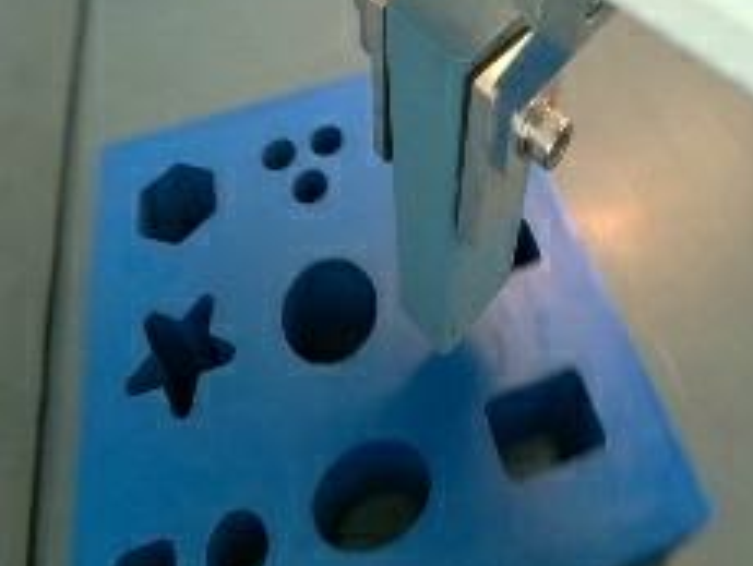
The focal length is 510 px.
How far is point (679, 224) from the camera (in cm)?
31.5
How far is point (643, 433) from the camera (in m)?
0.203
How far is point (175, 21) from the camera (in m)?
0.420
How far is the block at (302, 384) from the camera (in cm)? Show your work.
Real size ≈ 23.7 cm
Endpoints: (86, 384), (649, 384)
Size in pixels = 649 − 86 = 563 px
Depth = focal length × real size ÷ size in pixels = 510 × 23.7 ÷ 563 = 21.5 cm
